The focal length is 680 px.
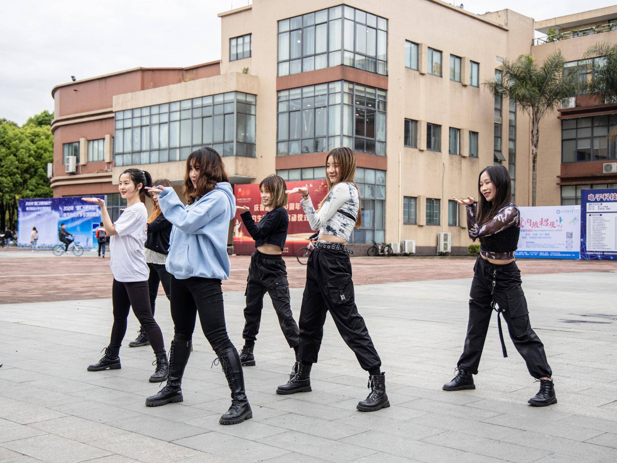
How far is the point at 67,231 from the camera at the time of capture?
4100 centimetres

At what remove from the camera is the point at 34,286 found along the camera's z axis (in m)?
14.9

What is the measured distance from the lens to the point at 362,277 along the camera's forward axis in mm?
18722

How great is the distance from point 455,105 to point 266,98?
11608 mm

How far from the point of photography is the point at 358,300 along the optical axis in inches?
478

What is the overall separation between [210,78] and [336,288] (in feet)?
115

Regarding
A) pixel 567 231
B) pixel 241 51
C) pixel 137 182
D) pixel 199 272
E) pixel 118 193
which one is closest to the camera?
pixel 199 272

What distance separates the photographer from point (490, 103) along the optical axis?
42.9 meters

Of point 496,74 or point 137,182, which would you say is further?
point 496,74

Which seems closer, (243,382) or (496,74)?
(243,382)

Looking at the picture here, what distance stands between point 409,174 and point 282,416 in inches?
1329

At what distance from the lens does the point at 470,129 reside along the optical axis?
41587 millimetres

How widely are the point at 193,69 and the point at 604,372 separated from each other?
44.3 meters

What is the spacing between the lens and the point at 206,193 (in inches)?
181

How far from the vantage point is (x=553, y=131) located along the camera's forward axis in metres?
45.1

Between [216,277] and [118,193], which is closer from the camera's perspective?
[216,277]

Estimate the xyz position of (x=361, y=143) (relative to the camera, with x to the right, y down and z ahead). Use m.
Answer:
(2.74, -4.54, 35.01)

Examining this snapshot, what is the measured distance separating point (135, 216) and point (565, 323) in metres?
6.11

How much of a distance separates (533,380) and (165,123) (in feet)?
123

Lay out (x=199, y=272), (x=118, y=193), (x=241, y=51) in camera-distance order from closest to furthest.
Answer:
(x=199, y=272)
(x=241, y=51)
(x=118, y=193)

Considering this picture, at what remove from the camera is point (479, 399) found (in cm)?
495

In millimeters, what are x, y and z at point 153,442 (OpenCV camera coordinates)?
(-896, 1218, 3914)

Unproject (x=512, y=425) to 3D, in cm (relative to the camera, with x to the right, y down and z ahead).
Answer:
(128, 122, 427)
